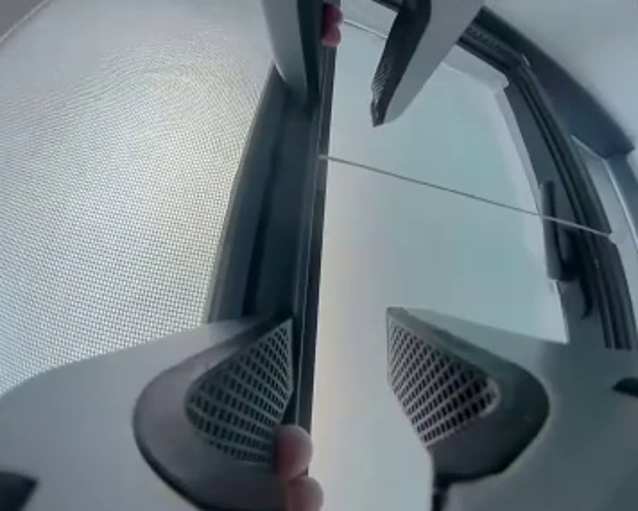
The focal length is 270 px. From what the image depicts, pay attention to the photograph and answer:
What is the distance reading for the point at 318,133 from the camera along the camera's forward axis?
0.14 m

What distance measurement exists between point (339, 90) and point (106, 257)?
0.27 meters

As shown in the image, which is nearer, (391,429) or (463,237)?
(391,429)

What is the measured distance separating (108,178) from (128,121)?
5.6 cm

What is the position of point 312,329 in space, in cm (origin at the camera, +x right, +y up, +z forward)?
(-0.3, -3.4, 12.8)

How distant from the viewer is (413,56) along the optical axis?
10.5cm

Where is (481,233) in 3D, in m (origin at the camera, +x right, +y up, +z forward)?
(0.181, 0.017, 0.274)

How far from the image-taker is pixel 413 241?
0.24 meters

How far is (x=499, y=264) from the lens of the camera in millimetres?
271

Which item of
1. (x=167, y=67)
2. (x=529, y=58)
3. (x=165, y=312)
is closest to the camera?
(x=165, y=312)

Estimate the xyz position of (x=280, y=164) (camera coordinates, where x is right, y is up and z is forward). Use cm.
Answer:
(-2.0, 4.6, 13.1)

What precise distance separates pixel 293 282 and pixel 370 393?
0.12 meters

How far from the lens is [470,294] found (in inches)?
9.72

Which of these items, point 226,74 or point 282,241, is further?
point 226,74

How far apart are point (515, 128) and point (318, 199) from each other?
45.2 cm

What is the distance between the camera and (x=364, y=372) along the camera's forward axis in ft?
0.65

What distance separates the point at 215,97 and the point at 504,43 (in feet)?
1.65

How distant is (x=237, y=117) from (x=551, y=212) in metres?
0.39

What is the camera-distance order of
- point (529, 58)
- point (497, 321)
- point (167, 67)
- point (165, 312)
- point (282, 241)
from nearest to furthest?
point (282, 241), point (165, 312), point (167, 67), point (497, 321), point (529, 58)

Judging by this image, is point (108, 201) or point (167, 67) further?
point (167, 67)

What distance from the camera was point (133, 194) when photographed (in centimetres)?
17.7

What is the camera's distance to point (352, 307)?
20.9 cm

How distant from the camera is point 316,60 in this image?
0.382 feet
